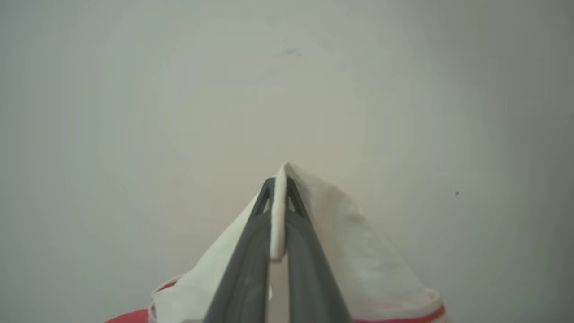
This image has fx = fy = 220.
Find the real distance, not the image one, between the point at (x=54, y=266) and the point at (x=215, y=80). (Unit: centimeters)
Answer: 45.1 centimeters
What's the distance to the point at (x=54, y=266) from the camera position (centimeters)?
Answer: 38.3 centimeters
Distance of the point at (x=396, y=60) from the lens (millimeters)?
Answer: 313 millimeters
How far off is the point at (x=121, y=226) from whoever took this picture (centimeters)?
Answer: 37.6 centimeters
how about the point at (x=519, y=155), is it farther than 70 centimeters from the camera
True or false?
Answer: false
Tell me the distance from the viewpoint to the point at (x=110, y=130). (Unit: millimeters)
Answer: 387 millimeters
